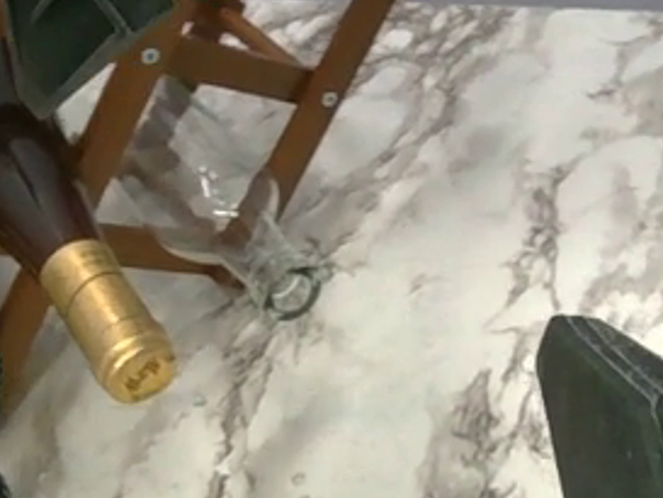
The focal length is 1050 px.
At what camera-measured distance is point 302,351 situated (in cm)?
52.9

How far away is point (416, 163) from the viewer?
23.95 inches

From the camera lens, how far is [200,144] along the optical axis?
0.50 meters

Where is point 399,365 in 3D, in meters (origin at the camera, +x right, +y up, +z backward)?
(0.033, -0.056, -0.509)

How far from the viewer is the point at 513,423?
47.4cm

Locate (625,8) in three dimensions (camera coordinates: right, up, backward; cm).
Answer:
(20.3, 16.6, -72.2)

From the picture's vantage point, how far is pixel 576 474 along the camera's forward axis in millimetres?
137

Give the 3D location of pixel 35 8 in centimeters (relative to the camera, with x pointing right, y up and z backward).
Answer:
(-8.6, 7.0, -30.0)

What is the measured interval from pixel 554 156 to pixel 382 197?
0.325 ft

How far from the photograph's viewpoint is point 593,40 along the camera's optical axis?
0.65 meters

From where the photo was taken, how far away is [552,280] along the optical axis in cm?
52.7

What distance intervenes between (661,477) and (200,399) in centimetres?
43.1

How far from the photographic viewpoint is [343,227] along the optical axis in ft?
1.92

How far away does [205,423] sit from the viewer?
51.0 cm

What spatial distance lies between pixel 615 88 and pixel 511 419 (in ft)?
0.78
